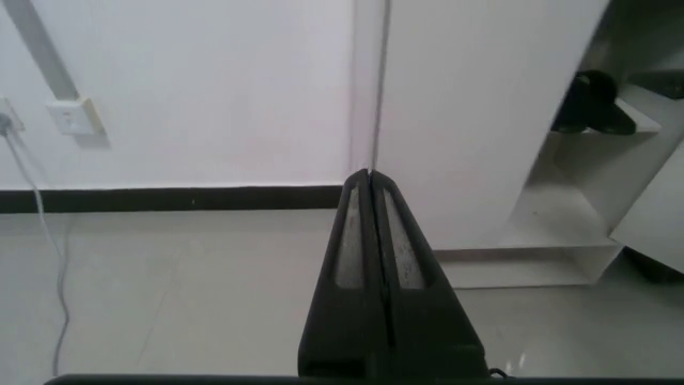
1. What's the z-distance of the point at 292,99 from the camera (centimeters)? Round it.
Somewhere near 66 cm.
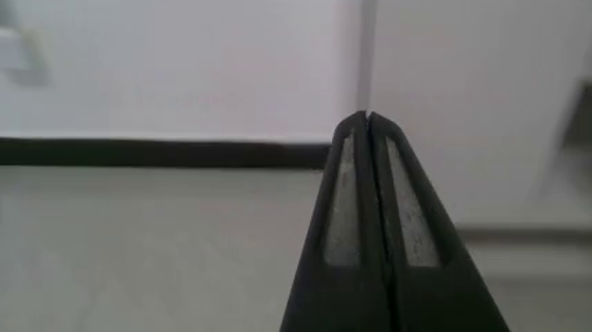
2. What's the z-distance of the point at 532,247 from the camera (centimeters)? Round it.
Somewhere near 70 cm.
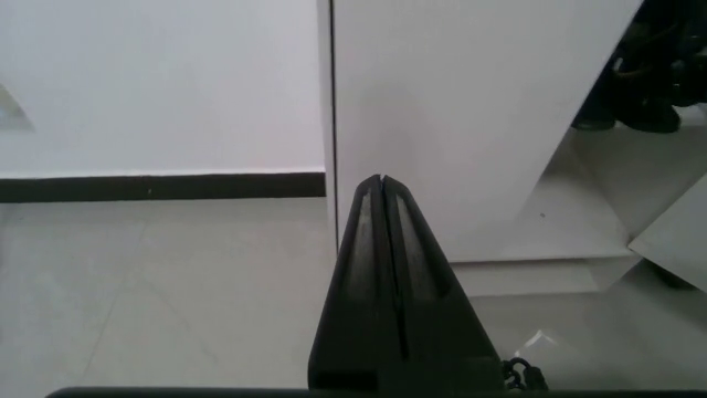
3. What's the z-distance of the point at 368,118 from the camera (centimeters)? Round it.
Somewhere near 33 cm.
